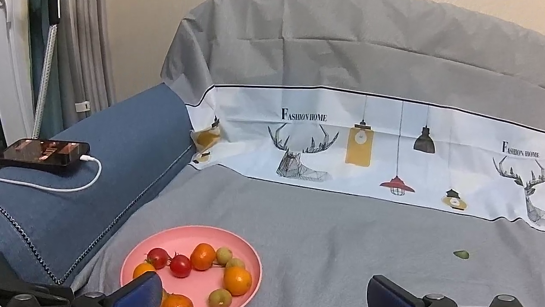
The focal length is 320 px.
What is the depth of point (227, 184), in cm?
67.4
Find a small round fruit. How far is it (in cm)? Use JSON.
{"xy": [236, 280], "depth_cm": 41.2}
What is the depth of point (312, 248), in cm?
51.9
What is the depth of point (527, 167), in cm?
64.3
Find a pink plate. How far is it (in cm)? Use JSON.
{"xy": [180, 239], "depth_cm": 50.6}
